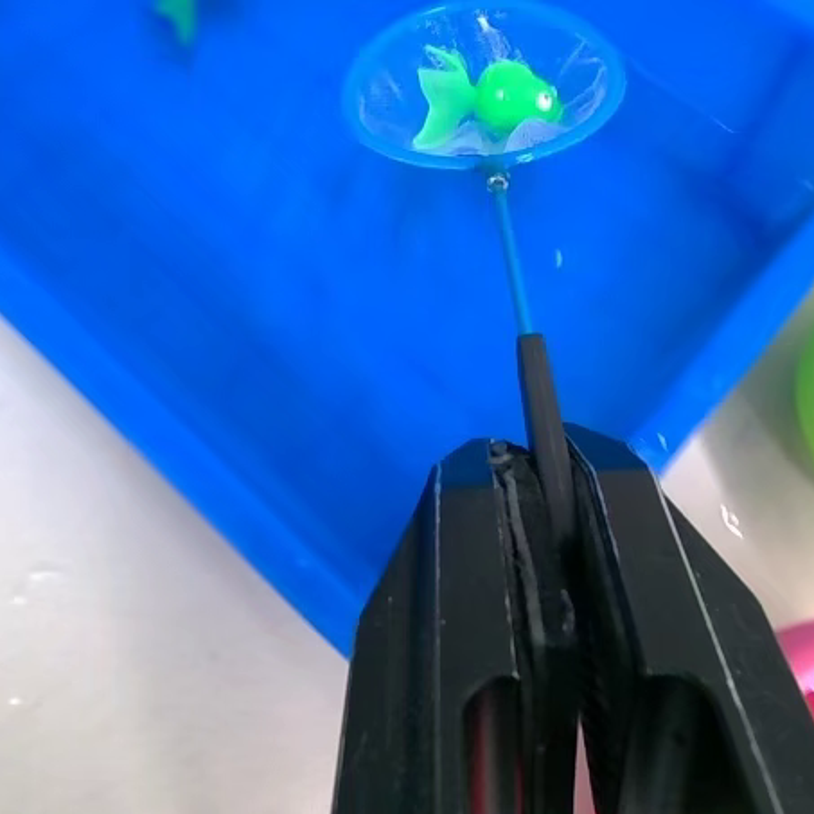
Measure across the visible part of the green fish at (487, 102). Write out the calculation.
Real span ≈ 3.4 cm
Endpoints: (424, 97), (562, 108)
Span in the image = √((562 − 424)² + (108 − 97)²) = 138 px
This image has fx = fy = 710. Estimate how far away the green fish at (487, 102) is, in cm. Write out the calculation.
Depth = focal length × real span ÷ span in the image = 710 × 3.4 ÷ 138 = 17.5 cm
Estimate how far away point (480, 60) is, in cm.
18.4
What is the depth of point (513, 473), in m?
0.08
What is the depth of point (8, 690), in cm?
19.0
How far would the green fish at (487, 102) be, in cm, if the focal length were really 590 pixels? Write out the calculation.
Depth = focal length × real span ÷ span in the image = 590 × 3.4 ÷ 138 = 14.5 cm
